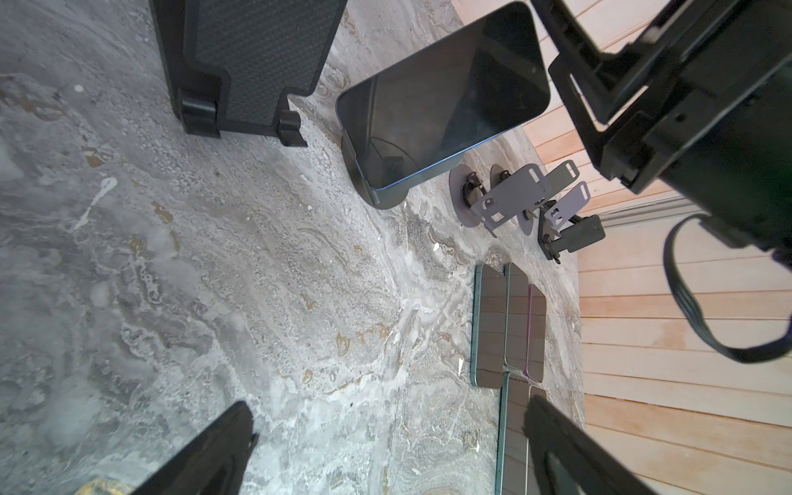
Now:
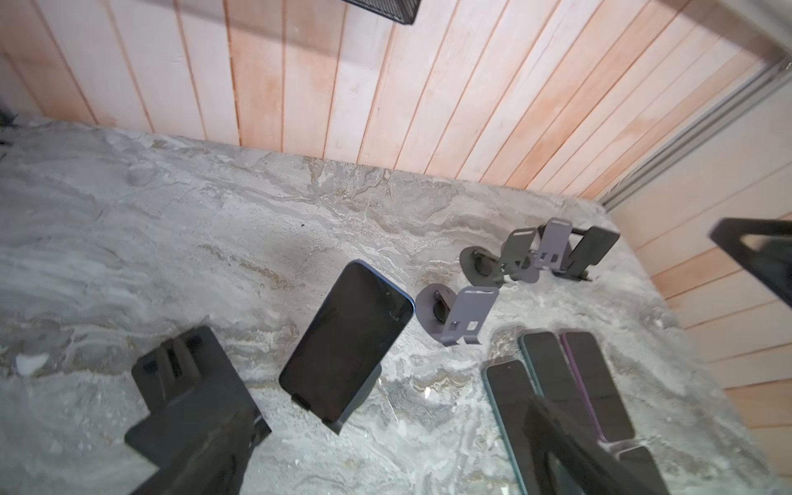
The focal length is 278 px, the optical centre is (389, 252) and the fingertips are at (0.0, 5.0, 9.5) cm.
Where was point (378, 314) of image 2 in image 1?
[506, 88]
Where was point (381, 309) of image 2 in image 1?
[515, 83]
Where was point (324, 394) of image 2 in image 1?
[388, 145]
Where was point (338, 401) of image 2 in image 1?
[388, 172]
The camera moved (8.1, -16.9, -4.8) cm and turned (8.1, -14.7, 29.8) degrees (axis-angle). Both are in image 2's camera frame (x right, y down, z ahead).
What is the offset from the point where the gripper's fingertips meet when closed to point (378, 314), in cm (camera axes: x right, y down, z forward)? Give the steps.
Match in image 1: (506, 88)
Lens distortion: small
With the camera's turn undone = (506, 88) rotated by (-8.1, 14.7, -29.8) degrees = (488, 69)
Shift in y = 69 - 314 = -245 px
Pixels from centre = 69 - 252 = -183 px
Depth = (focal length * move down - pixels from centre * move ahead) / shift = (278 * (-16.9) - (-183) * (-4.8)) / (-245) = (-4698.2 - 878.4) / (-245) = -5576.6 / (-245) = 22.8 cm
Right of the camera ~ -0.9 cm
Down from the camera ~ 4.8 cm
Offset = (right, down, depth) - fingertips = (-0.9, 4.8, 22.8) - (0.0, 5.0, 9.5) = (-0.9, -0.2, 13.3) cm
Between the fingers? no
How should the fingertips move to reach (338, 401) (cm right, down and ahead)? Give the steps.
Match in image 1: (388, 172)
Lens distortion: small
With the camera's turn undone = (388, 172) rotated by (-8.1, 14.7, -29.8) degrees = (427, 204)
Shift in y = 204 - 401 = -197 px
Pixels from centre = 204 - 252 = -48 px
Depth = (focal length * move down - pixels from centre * move ahead) / shift = (278 * (-16.9) - (-48) * (-4.8)) / (-197) = (-4698.2 - 230.4) / (-197) = -4928.6 / (-197) = 25.0 cm
Right of the camera ~ -4.5 cm
Down from the camera ~ 12.5 cm
Offset = (right, down, depth) - fingertips = (-4.5, 12.5, 25.0) - (0.0, 5.0, 9.5) = (-4.5, 7.5, 15.5) cm
Between the fingers? no
